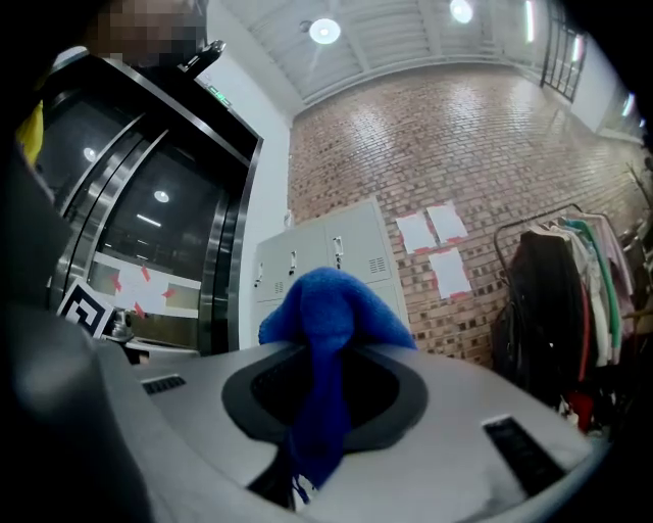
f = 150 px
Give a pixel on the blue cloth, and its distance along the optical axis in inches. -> <323, 337>, 2.7 in
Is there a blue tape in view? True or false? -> False
